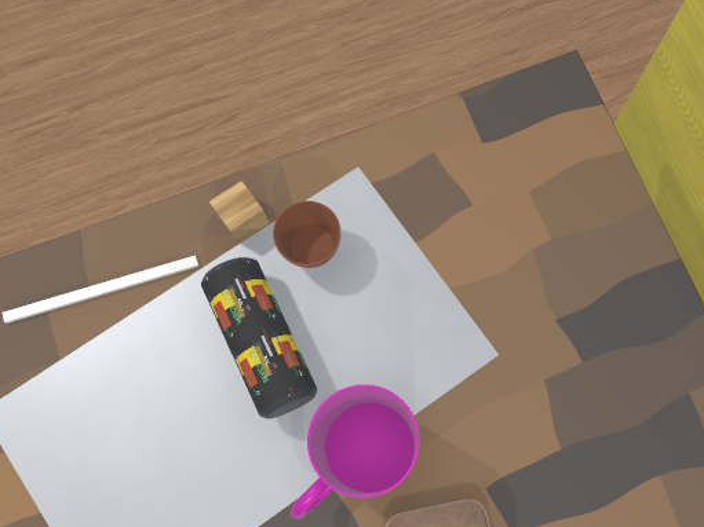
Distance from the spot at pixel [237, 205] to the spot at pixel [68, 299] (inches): 6.9
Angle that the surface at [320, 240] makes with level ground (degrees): 0
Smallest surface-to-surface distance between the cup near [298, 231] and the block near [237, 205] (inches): 0.7
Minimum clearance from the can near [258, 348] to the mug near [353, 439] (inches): 0.9
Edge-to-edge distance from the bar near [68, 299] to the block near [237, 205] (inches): 1.5
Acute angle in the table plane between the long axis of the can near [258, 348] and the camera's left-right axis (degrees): 65
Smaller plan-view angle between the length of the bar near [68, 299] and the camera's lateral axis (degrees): 17
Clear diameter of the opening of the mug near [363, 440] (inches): 3.1
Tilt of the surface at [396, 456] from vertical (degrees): 90
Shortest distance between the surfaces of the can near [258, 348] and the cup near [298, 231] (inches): 0.8
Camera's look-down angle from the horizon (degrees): 72
